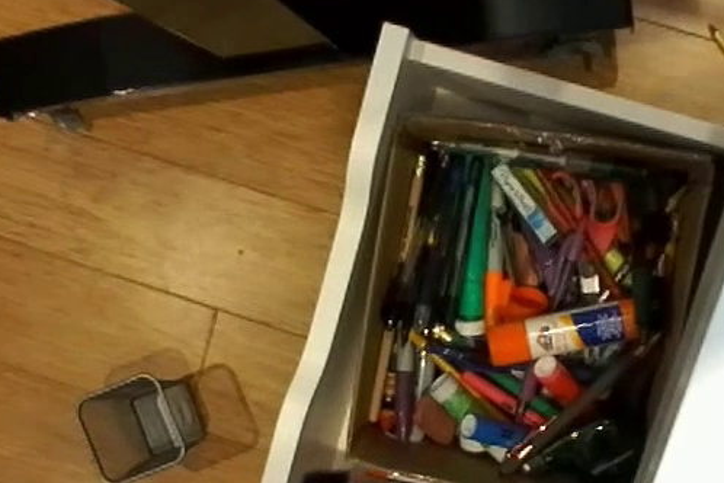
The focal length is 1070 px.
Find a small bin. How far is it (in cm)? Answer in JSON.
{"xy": [133, 429], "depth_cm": 116.0}
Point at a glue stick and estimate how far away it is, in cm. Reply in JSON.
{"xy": [563, 332], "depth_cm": 73.1}
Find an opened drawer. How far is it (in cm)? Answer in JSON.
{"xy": [332, 274], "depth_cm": 69.4}
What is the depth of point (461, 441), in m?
0.76
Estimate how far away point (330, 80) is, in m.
1.13
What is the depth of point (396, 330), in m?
0.74
